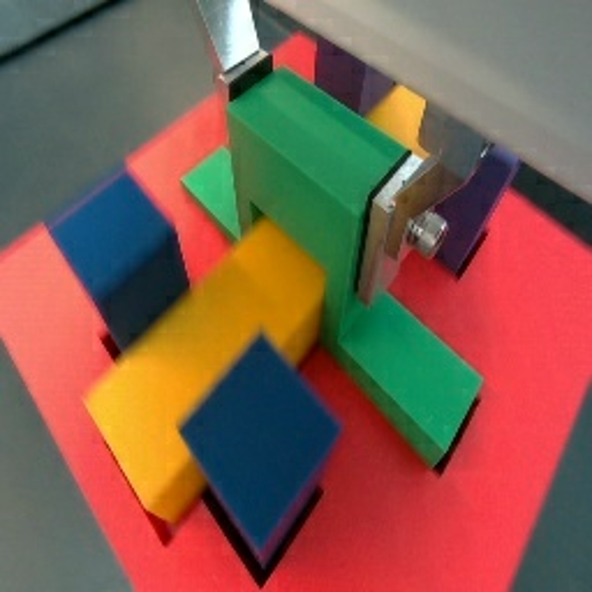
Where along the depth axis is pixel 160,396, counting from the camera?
Roughly 11.7 cm from the viewpoint.
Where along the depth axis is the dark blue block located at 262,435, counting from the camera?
Roughly 8.9 cm from the viewpoint.
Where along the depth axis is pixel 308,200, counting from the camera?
Roughly 11.8 cm from the viewpoint.
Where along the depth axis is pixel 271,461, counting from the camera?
Roughly 8.6 cm from the viewpoint.
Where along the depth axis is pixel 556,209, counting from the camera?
Roughly 25.0 cm from the viewpoint.
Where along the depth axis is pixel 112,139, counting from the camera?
Roughly 28.4 cm from the viewpoint.
